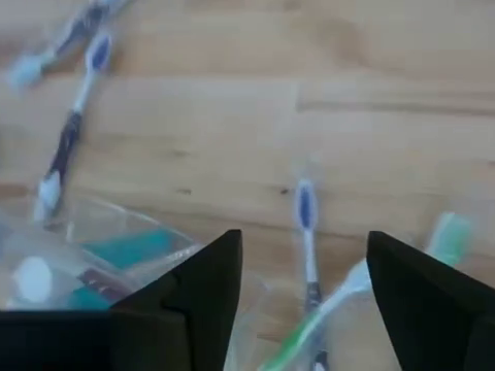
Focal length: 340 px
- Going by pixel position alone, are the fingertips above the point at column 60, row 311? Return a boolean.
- True.
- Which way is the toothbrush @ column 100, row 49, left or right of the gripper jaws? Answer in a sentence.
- To center on the toothbrush @ column 100, row 49, the arm must translate left.
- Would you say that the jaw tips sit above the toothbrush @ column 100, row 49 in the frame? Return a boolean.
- False.
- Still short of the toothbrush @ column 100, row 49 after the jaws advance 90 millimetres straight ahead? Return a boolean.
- True
